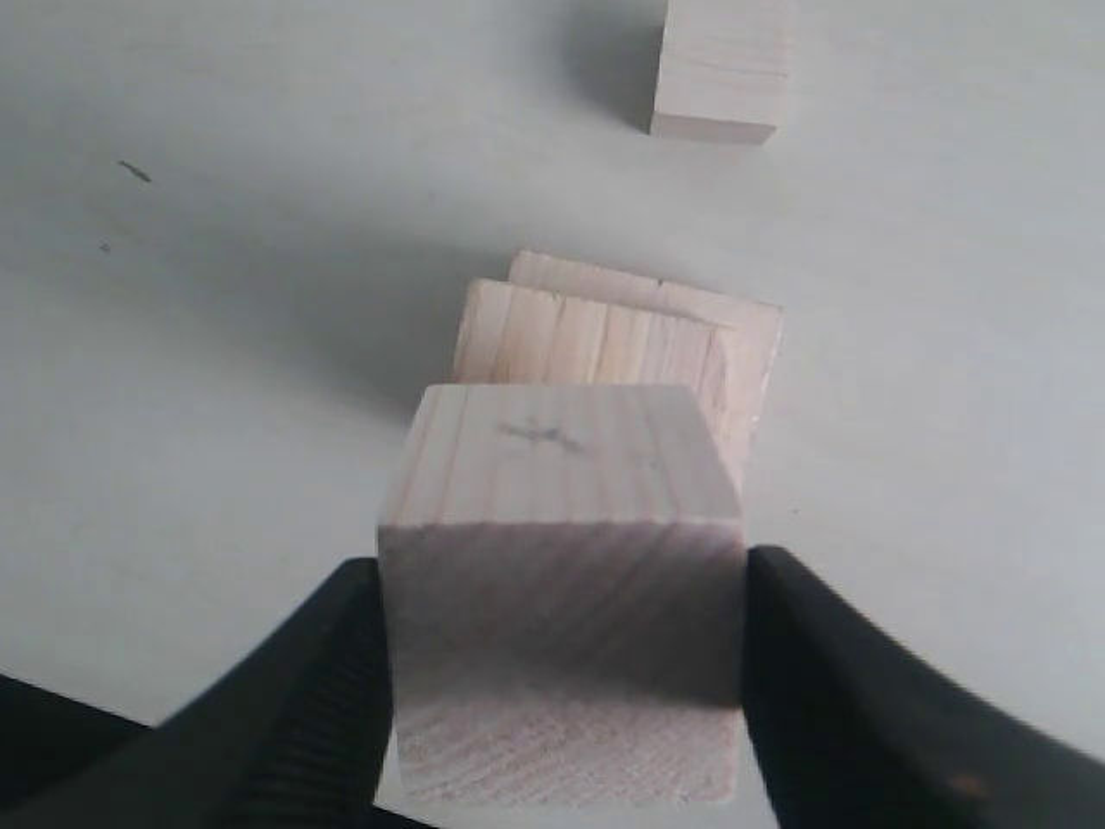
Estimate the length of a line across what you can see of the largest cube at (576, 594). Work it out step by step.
Physical span ≈ 4.7 cm
Edges: (384, 594), (741, 594)
Apparent span = 741 − 384 = 357 px
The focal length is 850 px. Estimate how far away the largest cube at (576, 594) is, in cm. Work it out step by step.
Distance = focal length × physical span ÷ apparent span = 850 × 4.7 ÷ 357 = 11.2 cm
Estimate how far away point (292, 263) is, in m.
0.33
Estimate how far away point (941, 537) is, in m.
0.32
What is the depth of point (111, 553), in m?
0.35
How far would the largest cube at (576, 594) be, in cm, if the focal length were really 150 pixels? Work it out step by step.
Distance = focal length × physical span ÷ apparent span = 150 × 4.7 ÷ 357 = 2.0 cm
